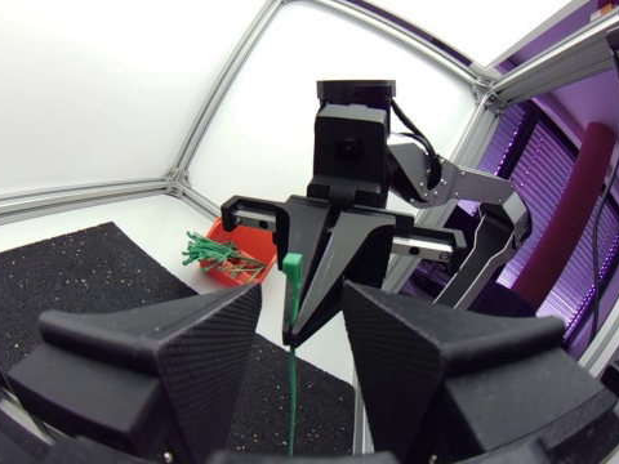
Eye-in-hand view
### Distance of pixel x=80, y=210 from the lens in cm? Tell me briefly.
Depth: 48 cm.

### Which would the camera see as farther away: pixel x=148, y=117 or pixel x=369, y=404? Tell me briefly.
Farther: pixel x=148, y=117

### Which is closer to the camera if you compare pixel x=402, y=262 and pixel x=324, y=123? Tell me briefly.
Pixel x=324, y=123 is in front.

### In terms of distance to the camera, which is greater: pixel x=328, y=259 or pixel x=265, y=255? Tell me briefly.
Pixel x=265, y=255 sits farther back.

